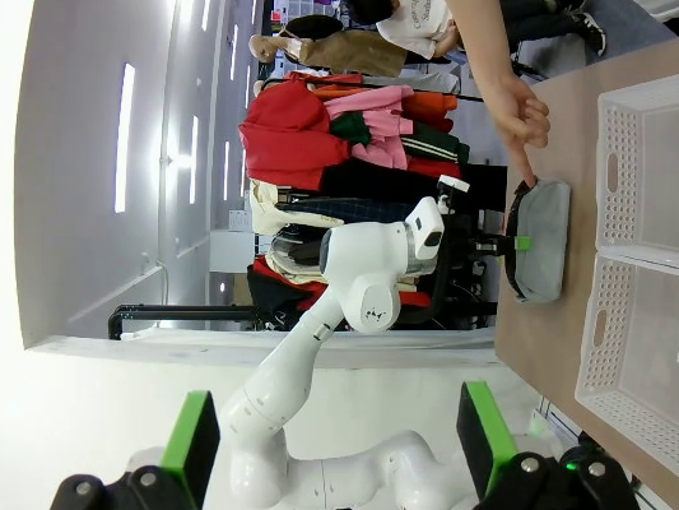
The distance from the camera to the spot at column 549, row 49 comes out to 2.07 m.
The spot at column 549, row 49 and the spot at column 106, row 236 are 2.81 m apart.
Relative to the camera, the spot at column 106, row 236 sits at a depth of 2.69 m.
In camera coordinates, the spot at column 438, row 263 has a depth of 0.71 m.
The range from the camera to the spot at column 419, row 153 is 1.83 m.
